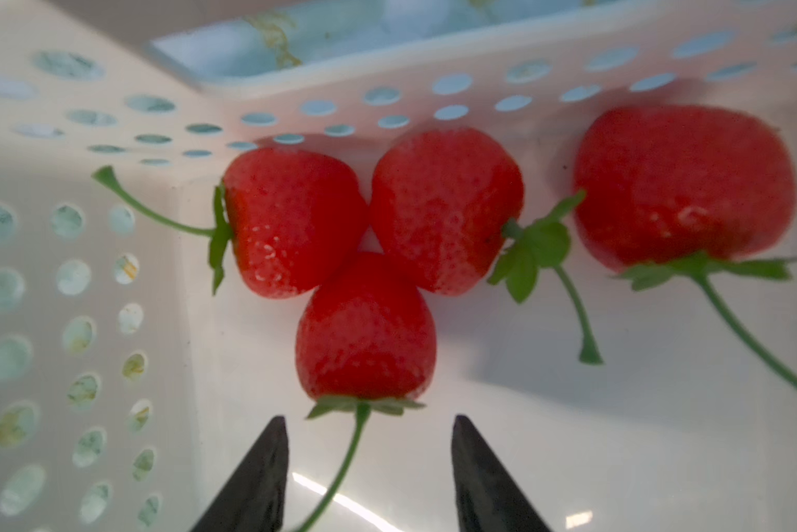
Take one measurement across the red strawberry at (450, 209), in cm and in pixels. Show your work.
Physical size ~ 4.2 cm
Edge pixels: (376, 166), (504, 240)
Size in the image = sqrt((504 - 376)**2 + (240 - 166)**2) = 148 px
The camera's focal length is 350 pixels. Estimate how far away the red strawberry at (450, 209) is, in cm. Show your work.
Depth = focal length * physical size / size in the image = 350 * 4.2 / 148 = 9.9 cm
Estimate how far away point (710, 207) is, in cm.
7.8
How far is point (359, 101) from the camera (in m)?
0.086
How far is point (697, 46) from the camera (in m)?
0.070
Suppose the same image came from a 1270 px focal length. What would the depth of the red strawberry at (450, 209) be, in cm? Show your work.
Depth = focal length * physical size / size in the image = 1270 * 4.2 / 148 = 36.0 cm
